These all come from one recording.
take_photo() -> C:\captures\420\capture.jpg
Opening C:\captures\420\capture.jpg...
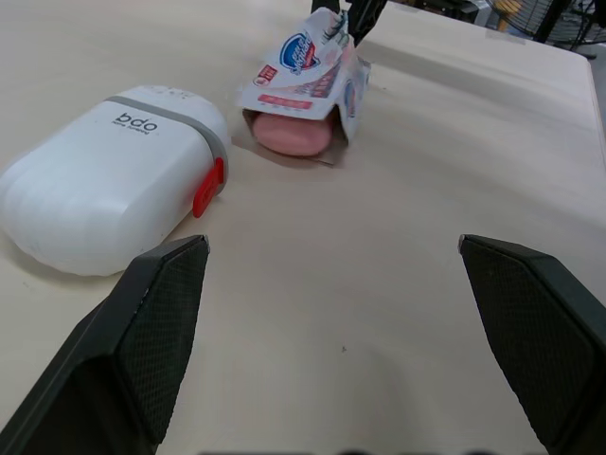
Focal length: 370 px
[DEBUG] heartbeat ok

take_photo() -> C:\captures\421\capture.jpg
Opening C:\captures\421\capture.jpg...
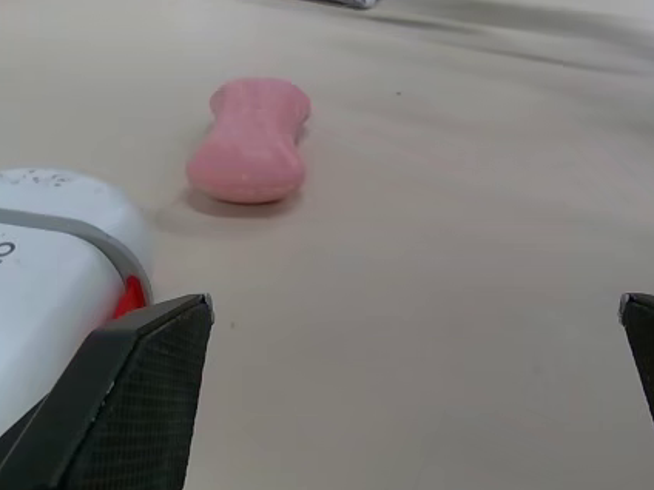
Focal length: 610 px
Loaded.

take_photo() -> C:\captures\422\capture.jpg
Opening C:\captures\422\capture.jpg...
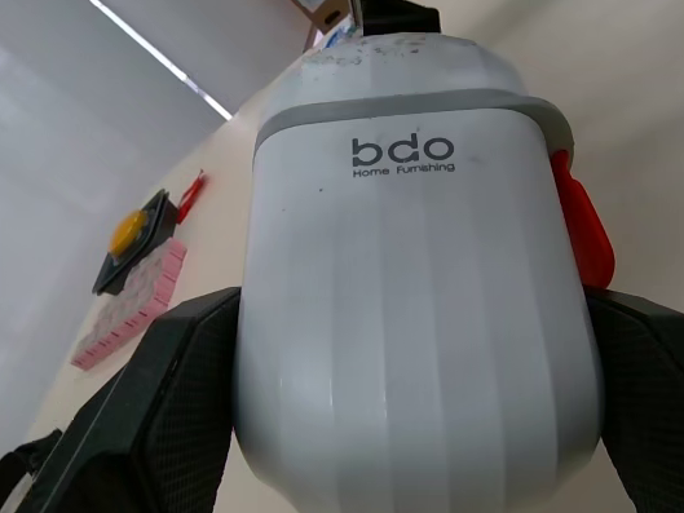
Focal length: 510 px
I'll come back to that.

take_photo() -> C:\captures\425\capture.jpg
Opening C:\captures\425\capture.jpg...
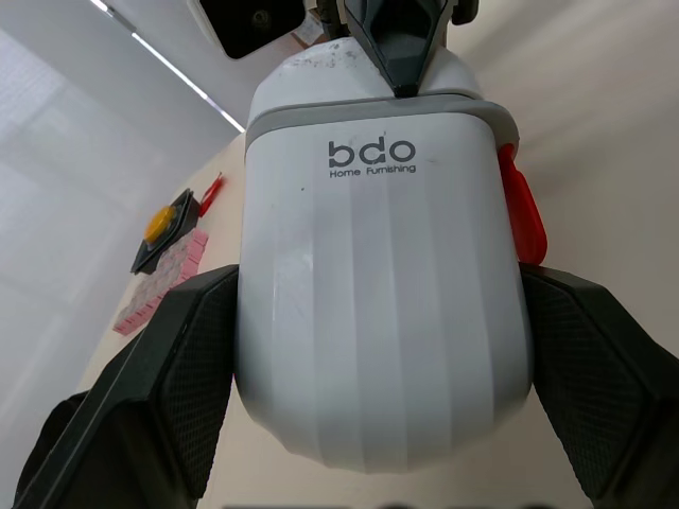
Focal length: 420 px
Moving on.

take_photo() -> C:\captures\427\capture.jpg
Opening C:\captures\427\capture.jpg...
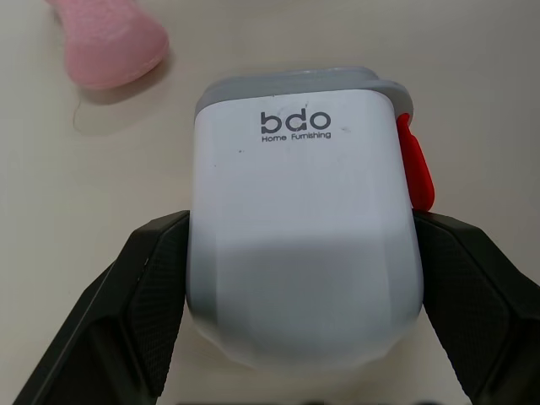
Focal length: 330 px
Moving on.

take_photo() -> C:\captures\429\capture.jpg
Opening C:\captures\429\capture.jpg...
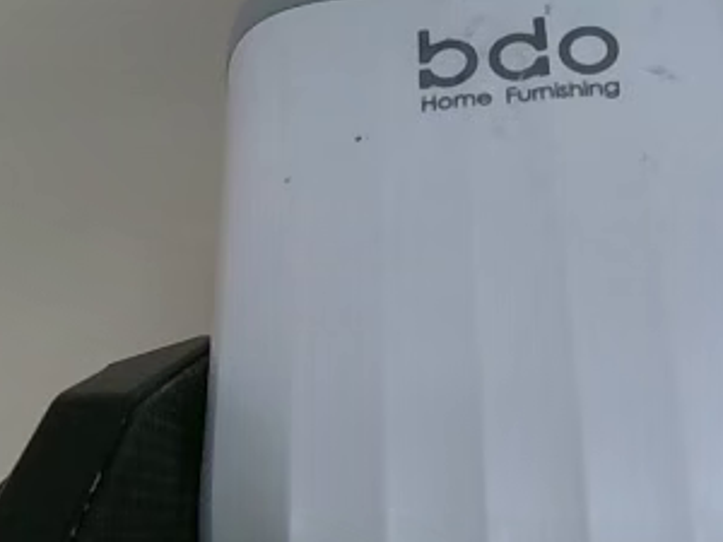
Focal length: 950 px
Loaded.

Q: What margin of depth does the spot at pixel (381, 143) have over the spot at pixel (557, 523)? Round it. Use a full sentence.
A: Seen from the camera, the spot at pixel (381, 143) lies further off than the spot at pixel (557, 523) by about 2 cm.
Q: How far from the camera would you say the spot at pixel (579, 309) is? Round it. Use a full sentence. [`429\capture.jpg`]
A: The z-distance from the camera to the spot at pixel (579, 309) is 8 cm.
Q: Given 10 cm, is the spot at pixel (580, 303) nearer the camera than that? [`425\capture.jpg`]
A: Yes
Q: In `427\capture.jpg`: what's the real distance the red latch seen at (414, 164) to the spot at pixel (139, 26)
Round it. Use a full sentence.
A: The Euclidean distance from the red latch seen at (414, 164) to the spot at pixel (139, 26) measures 13 cm.
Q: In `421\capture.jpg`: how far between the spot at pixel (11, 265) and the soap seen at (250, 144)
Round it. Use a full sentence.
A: A string stretched from the spot at pixel (11, 265) to the soap seen at (250, 144) would measure 11 cm.
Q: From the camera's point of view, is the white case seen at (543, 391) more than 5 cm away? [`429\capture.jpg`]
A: Yes
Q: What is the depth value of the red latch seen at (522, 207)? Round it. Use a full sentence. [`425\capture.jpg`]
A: By my estimate, the red latch seen at (522, 207) is 11 cm from the camera.
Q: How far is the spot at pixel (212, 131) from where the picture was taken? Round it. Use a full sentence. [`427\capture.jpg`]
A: The scene depth at the spot at pixel (212, 131) is 10 cm.
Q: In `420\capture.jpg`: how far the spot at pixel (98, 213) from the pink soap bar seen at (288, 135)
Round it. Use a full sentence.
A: As the crow flies, the spot at pixel (98, 213) to the pink soap bar seen at (288, 135) is 12 cm.
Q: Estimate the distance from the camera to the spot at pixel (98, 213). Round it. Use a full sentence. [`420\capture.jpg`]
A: From where the picture was taken, the spot at pixel (98, 213) is about 14 cm away.
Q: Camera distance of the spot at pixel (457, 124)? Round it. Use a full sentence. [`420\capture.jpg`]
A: By my estimate, the spot at pixel (457, 124) is 31 cm from the camera.
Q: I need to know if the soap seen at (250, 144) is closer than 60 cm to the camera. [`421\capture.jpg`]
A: Yes
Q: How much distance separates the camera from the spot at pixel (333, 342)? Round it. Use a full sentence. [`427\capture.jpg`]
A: Measured from the camera, the spot at pixel (333, 342) is 7 cm away.
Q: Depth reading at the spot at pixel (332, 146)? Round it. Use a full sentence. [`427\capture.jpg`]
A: The image puts the spot at pixel (332, 146) at a depth of 9 cm.
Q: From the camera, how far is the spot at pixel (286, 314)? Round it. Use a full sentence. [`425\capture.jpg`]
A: The distance between the camera and the spot at pixel (286, 314) comes out to 8 cm.
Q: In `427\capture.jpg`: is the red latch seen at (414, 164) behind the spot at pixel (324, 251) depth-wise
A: Yes
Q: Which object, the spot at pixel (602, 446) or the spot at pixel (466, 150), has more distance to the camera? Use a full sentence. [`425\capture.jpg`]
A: Seen from the camera, of the spot at pixel (602, 446) and the spot at pixel (466, 150) the further one is the spot at pixel (466, 150).
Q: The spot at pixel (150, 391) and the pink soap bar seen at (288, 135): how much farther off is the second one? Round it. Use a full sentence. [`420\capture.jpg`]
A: Measured from the camera, the pink soap bar seen at (288, 135) sits behind the spot at pixel (150, 391) by 16 cm.
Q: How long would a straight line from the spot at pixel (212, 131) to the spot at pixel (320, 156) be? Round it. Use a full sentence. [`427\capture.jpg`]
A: As the crow flies, the spot at pixel (212, 131) to the spot at pixel (320, 156) is 3 cm.
